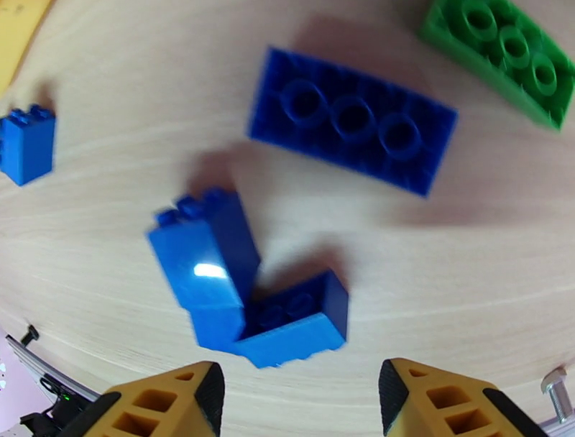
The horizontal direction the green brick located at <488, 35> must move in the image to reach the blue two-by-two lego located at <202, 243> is left.
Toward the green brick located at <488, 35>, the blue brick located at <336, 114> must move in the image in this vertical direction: up.
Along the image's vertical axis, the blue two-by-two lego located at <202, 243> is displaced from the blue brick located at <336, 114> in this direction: down.
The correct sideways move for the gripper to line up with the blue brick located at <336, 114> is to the right.
